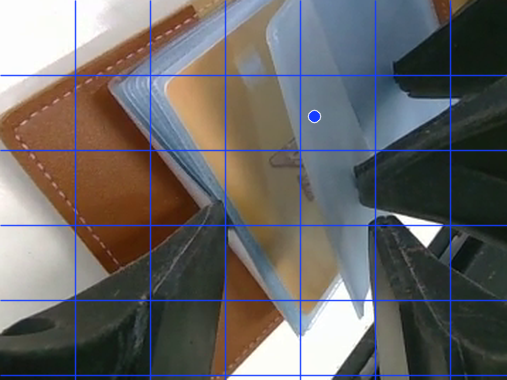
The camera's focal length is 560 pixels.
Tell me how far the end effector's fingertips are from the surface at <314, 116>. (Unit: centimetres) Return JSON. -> {"result_cm": 3.4}
